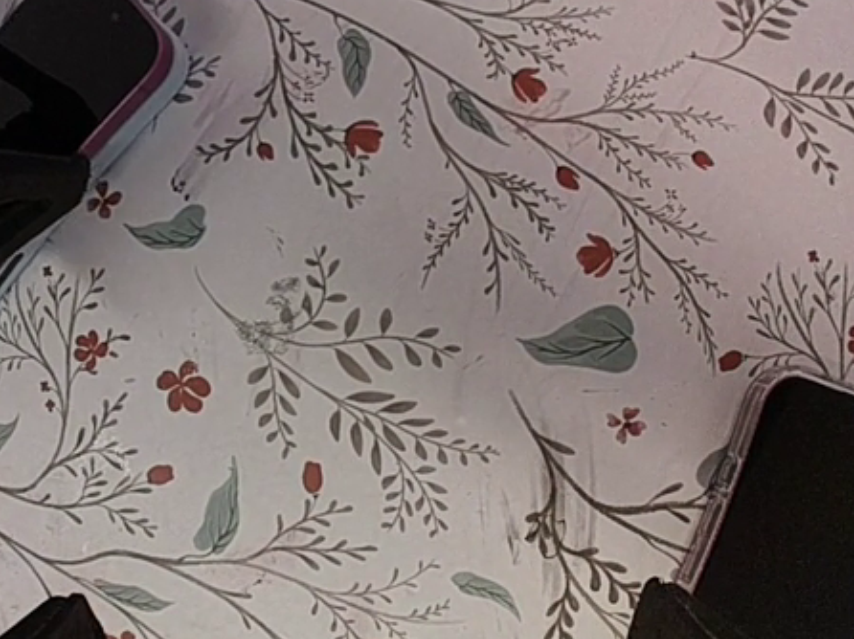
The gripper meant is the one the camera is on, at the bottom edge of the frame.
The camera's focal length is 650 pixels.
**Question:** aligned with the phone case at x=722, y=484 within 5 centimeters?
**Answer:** No

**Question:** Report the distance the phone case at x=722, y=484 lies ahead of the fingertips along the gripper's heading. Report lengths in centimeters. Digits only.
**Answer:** 7

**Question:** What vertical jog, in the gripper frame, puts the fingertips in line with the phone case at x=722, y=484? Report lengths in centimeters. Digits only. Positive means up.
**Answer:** -3

